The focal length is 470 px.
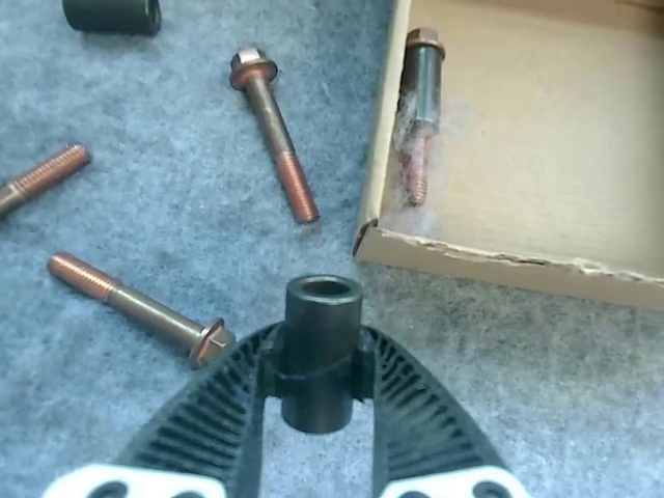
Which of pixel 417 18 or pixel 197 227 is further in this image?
pixel 417 18

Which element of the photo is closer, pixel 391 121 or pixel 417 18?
pixel 391 121

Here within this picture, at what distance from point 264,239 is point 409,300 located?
0.208 ft

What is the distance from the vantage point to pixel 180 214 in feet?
0.616

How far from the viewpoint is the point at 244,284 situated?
0.183m

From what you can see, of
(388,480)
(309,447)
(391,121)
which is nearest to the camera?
(388,480)

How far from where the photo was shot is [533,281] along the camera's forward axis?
0.570 ft

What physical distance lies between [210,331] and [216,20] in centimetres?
13.9

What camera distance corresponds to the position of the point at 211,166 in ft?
0.635

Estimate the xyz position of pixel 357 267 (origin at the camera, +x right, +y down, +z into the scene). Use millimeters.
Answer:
(5, 7, 189)

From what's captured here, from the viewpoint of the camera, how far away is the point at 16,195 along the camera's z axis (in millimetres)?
177

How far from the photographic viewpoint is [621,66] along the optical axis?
0.723 feet

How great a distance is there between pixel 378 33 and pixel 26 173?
15.9 cm

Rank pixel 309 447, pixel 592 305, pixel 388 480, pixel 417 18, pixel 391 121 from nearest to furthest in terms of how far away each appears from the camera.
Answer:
1. pixel 388 480
2. pixel 391 121
3. pixel 309 447
4. pixel 592 305
5. pixel 417 18

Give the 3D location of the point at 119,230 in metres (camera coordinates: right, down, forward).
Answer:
(-0.088, -0.007, 0.184)

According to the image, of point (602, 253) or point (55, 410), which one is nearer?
point (55, 410)

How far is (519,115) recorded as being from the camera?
0.210 m

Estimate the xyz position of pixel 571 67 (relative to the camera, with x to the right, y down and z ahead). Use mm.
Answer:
(105, -84, 218)

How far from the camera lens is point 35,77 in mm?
196

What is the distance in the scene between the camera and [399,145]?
0.183 m

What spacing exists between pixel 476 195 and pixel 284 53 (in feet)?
0.346

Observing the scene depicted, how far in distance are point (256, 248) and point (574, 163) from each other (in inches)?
5.61

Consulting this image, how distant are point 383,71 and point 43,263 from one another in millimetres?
148
